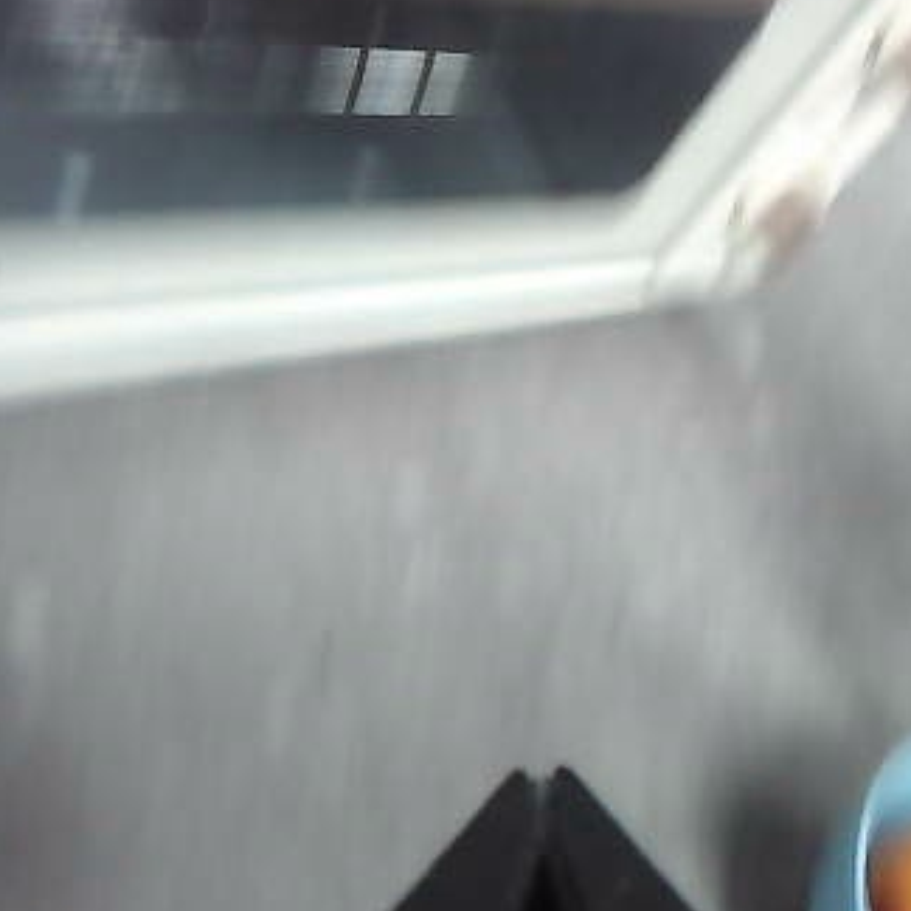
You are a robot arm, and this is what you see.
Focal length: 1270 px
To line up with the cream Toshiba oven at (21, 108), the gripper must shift left.
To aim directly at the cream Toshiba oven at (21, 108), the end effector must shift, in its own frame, up.
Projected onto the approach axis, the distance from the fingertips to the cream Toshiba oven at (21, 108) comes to 18 centimetres.
